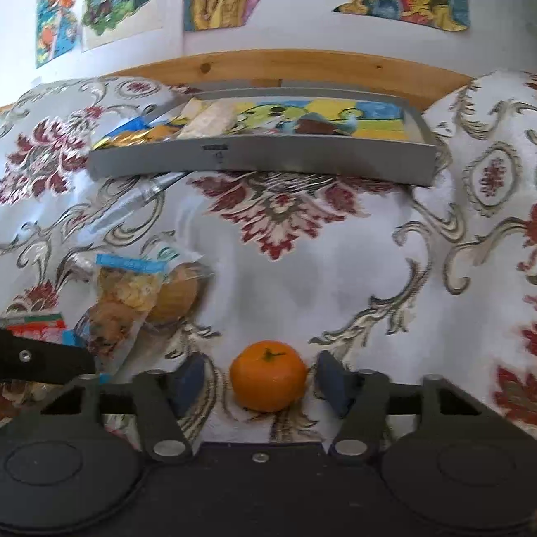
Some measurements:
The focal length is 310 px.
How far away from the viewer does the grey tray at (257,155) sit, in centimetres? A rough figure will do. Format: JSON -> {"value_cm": 24}
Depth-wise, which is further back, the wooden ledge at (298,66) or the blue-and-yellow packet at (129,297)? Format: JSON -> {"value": "wooden ledge"}
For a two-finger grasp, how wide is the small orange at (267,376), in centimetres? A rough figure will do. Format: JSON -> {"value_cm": 4}
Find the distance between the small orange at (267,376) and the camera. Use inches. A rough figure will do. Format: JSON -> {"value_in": 5}
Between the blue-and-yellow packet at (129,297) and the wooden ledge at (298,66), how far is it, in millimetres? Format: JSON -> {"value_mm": 423}
